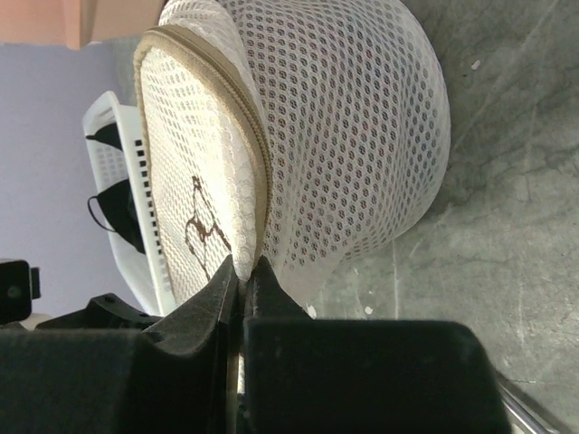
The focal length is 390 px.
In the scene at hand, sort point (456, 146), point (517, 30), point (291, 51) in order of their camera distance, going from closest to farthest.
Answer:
point (291, 51) < point (517, 30) < point (456, 146)

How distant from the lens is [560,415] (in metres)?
0.18

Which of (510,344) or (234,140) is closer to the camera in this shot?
(234,140)

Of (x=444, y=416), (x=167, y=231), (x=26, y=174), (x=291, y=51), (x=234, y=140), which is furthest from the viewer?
(x=26, y=174)

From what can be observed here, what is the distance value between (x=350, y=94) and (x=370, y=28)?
30mm

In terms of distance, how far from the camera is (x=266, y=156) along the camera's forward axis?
0.11 metres

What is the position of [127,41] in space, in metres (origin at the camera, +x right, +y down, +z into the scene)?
(-0.287, -0.310, 0.669)

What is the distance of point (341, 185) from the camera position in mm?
149

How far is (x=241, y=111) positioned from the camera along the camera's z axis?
4.37 inches

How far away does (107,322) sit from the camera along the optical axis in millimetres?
262

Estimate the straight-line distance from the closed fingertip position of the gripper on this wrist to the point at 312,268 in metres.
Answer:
0.02

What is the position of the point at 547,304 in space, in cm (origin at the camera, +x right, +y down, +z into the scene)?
(11.2, 3.8, 17.7)

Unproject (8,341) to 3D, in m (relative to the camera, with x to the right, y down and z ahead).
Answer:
(-0.024, 0.010, 0.031)

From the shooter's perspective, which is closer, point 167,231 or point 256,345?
point 256,345

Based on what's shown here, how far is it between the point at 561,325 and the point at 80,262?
76.8 cm

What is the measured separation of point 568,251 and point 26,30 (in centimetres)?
52.4

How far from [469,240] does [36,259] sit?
2.478 feet

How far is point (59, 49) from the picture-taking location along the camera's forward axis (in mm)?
788

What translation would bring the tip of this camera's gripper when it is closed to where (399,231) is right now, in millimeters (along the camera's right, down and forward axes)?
(67, -11, 42)

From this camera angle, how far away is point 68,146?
76.2cm

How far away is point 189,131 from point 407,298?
0.552 feet

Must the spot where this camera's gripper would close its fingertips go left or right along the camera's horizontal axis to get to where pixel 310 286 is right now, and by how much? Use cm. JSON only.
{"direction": "right", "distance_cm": 2.4}

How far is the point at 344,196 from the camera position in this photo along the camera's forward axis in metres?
0.15

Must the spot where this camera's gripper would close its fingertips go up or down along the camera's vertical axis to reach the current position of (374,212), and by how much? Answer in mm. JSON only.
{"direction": "up", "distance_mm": 20}

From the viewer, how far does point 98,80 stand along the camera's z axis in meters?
0.81

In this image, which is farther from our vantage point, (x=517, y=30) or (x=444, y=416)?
(x=517, y=30)

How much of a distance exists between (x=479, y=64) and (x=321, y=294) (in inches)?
8.31
